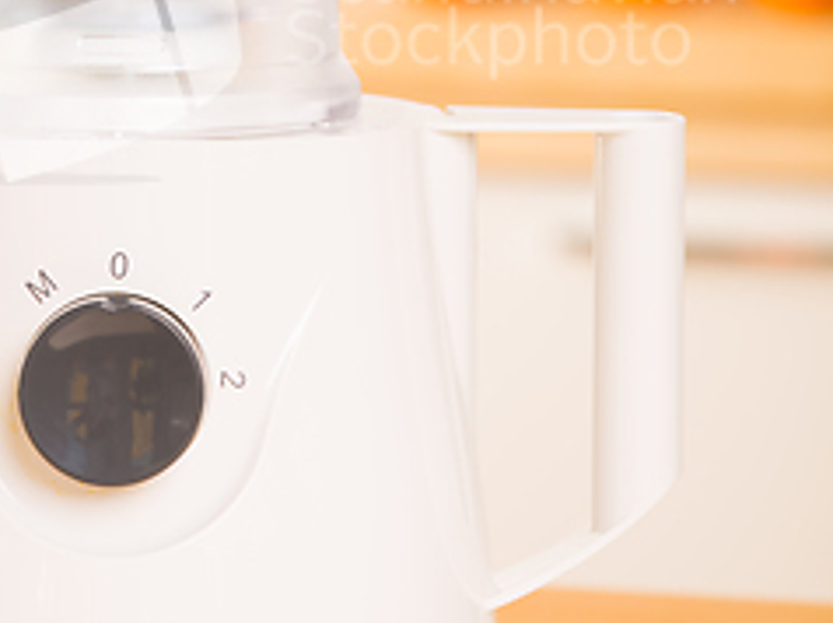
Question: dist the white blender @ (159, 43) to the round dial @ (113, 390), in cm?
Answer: Approximately 7.9 centimeters

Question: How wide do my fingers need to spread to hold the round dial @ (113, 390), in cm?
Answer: Approximately 4.1 centimeters

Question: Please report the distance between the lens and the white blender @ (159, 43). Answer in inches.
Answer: Approximately 31.1 inches

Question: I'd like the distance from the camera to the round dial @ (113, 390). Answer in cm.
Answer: Approximately 76.8 centimeters

